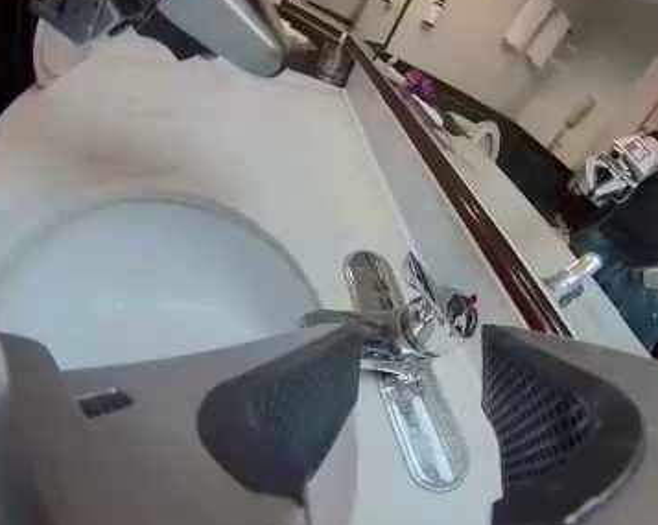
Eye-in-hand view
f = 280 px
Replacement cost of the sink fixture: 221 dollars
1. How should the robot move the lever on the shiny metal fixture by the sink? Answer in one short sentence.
Grip the lever lightly and move it slowly, without forcing it past where it stops.
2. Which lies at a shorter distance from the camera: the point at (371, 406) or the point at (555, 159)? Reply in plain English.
The point at (371, 406) is closer.
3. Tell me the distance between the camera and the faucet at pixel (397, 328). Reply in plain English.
Estimated at 9.3 in.
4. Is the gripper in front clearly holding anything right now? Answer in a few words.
Nothing clearly held; its jaws are open.
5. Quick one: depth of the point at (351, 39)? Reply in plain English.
The depth is 27.6 in.
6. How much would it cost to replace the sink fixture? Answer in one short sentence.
Replacing the sink fixture would cost 221 dollars.
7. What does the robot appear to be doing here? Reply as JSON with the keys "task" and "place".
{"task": "reaching for the faucet, perhaps to operate it", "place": "bathroom sink"}
